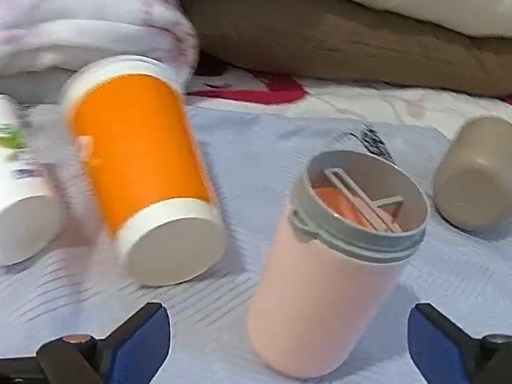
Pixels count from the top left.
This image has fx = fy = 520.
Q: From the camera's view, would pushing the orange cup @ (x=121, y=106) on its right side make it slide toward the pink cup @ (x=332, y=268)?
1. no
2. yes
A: 1
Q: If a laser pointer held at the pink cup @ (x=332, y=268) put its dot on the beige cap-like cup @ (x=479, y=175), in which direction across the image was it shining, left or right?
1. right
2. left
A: 1
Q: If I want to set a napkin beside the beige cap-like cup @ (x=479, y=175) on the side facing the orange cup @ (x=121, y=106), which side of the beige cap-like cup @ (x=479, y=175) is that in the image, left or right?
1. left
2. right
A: 1
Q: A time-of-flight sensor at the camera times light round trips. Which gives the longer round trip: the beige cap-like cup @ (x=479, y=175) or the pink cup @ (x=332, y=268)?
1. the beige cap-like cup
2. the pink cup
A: 1
